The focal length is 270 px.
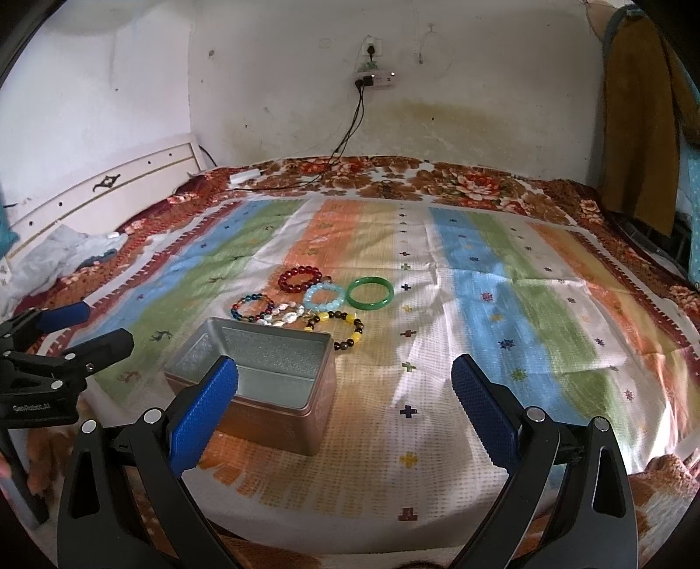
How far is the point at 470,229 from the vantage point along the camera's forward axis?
25.25 inches

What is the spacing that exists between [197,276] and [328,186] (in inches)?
25.07

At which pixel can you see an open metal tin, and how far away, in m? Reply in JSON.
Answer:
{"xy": [262, 376], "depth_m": 0.277}

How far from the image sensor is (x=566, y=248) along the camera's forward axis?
1.893 feet

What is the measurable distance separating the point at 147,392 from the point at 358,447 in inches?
9.67

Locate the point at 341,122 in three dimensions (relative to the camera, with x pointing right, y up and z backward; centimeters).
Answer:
(-3.0, 71.2, -101.4)

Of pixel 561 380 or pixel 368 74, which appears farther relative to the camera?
pixel 368 74

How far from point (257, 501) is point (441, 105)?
127.1cm

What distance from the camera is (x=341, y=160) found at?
1.09 metres

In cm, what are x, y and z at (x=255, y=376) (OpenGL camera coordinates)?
(-10.4, -10.0, -27.6)

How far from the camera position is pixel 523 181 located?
0.90 m

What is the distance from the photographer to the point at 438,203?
815mm

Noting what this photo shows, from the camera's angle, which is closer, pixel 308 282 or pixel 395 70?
pixel 308 282

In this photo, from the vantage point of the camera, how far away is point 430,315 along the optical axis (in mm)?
362

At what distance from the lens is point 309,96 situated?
962 millimetres

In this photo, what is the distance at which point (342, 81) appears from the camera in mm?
902

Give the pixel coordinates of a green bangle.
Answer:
(370, 299)

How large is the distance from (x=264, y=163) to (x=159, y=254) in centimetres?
78.9

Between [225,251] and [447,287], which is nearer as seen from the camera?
[447,287]
